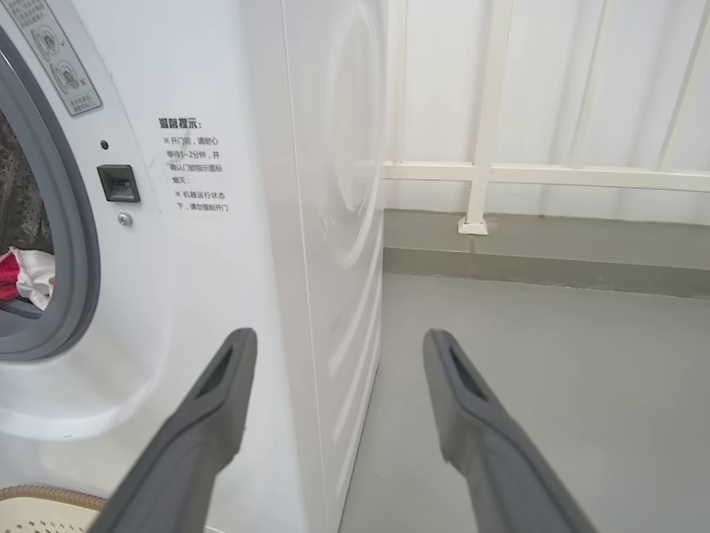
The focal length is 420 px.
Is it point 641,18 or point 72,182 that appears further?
point 641,18

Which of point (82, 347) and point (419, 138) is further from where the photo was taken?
point (419, 138)

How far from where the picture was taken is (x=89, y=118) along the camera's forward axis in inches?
9.30

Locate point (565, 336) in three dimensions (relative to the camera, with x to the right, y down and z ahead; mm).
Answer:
(448, 150, 914)

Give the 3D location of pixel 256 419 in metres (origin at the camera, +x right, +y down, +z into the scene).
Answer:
(-0.073, 0.113, 0.297)

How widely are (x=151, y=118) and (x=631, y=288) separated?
1152 millimetres

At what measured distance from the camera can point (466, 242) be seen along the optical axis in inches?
46.18

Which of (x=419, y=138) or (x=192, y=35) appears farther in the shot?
(x=419, y=138)

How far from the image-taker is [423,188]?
1308mm

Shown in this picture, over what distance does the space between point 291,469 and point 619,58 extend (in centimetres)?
121.1

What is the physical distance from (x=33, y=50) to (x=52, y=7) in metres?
0.029

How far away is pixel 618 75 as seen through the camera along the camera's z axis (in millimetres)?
1087

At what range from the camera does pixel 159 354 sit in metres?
0.295

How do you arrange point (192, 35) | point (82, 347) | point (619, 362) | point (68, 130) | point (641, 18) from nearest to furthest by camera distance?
point (192, 35), point (68, 130), point (82, 347), point (619, 362), point (641, 18)

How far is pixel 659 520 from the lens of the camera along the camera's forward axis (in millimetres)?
543

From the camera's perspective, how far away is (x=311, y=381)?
32.9cm

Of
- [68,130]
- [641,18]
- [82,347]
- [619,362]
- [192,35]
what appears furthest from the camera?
[641,18]

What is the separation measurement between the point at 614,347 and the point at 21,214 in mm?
1108

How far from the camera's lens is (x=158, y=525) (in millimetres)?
55

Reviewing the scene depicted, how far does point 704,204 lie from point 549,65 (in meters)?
0.584

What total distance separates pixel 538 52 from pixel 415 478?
3.442 ft

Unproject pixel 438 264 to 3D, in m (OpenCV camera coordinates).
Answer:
(0.220, -0.004, 1.146)

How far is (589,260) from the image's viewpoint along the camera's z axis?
1.061m
